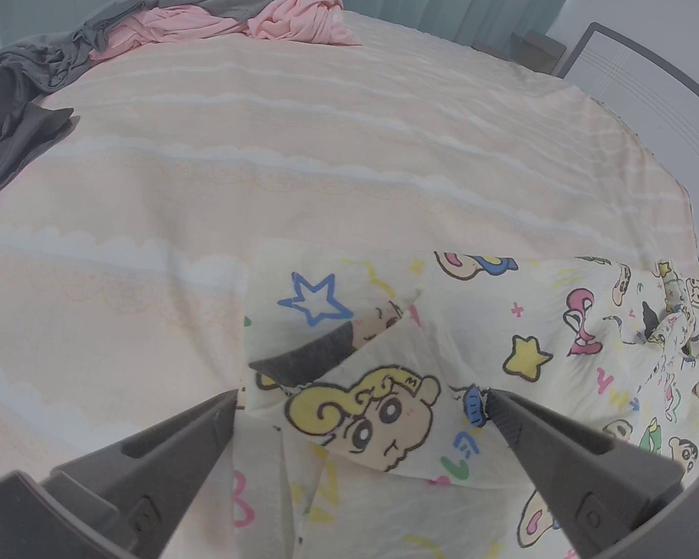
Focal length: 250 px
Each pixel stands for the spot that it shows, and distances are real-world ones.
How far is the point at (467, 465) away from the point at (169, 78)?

Approx. 0.368 metres

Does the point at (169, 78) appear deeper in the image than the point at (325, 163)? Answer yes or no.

Yes

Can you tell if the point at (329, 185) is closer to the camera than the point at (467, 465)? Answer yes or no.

No

